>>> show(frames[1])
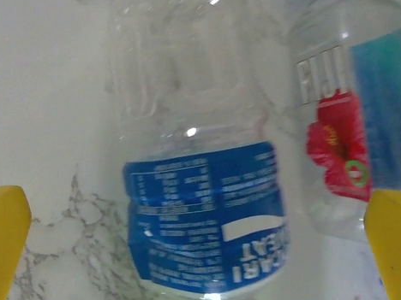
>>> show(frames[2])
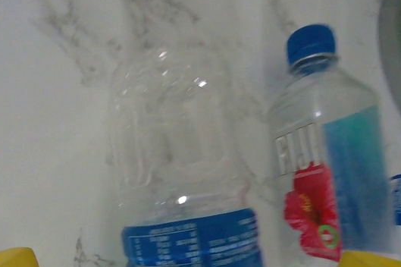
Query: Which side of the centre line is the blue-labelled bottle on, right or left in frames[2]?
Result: Right
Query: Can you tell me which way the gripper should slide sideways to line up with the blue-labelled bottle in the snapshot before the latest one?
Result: Right
